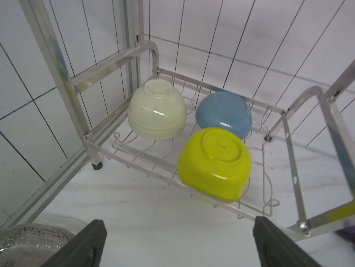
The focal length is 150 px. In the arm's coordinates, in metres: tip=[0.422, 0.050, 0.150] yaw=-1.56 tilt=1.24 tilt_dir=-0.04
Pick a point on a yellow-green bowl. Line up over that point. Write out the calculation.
Yellow-green bowl: pixel (214, 164)
Spot straight below the gripper: (154, 260)
Gap right in the image ≈ 0.063 m
Gap up in the image ≈ 0.081 m
Image right, in the arm's axes = (cos(yaw), sin(yaw)) = (cos(-1.56), sin(-1.56)) = (0.011, -1.000)
Image up, in the arm's axes = (-sin(yaw), cos(yaw)) = (1.000, 0.011)
Move = gap right * image right + gap up * image up = 0.063 * (0.011, -1.000) + 0.081 * (1.000, 0.011) = (0.082, -0.062) m
Target = tip + move = (0.422, 0.050) + (0.082, -0.062) = (0.504, -0.012) m
Length of the move = sqrt(0.082^2 + (-0.062)^2) = 0.103 m
Lined up before moving (within 0.02 m)? 0.103 >= 0.02, so no
